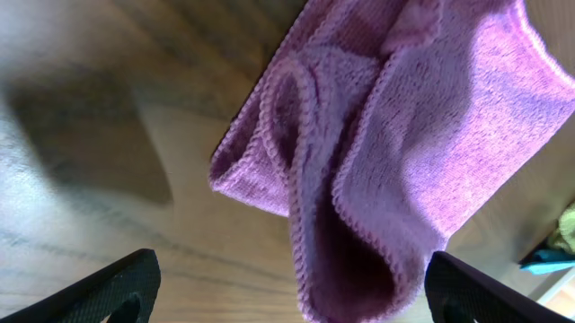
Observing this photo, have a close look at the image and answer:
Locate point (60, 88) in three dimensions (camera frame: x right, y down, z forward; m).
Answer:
(-0.061, -0.020, 0.077)

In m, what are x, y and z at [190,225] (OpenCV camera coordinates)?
(-0.042, 0.027, 0.122)

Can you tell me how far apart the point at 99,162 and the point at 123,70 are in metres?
0.03

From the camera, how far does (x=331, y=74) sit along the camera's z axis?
0.08 metres

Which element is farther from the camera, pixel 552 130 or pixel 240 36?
pixel 552 130

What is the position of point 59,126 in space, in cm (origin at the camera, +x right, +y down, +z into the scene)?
(-6.5, -1.0, 8.2)

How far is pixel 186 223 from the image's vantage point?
12.1 cm

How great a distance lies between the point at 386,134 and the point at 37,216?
120mm

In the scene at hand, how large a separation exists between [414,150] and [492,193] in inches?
3.05

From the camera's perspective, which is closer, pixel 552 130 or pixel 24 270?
pixel 24 270

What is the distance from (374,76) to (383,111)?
0.044ft

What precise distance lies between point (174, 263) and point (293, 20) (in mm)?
111

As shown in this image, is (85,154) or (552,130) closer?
(85,154)

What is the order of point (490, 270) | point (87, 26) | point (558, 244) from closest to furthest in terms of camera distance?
point (87, 26)
point (490, 270)
point (558, 244)

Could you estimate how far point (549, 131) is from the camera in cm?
14.6

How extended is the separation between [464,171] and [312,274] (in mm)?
100

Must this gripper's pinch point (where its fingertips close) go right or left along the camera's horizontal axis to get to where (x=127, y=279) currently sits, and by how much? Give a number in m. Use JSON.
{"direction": "left", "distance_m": 0.044}

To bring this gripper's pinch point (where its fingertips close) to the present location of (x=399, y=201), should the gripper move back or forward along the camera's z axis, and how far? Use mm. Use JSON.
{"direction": "forward", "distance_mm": 28}

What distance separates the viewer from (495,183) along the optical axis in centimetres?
15.5

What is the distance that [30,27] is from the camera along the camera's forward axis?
2.70 inches

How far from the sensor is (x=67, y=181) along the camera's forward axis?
3.57 inches

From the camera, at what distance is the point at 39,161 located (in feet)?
0.28

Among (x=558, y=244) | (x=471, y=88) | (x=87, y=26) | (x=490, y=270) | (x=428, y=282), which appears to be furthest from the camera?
(x=558, y=244)

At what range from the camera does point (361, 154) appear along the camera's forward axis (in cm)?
9.9

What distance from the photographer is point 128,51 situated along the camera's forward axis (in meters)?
0.08

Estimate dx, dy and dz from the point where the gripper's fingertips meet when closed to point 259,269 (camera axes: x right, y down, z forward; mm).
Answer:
(-16, 26, 66)

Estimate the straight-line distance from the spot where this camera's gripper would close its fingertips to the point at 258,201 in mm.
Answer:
29
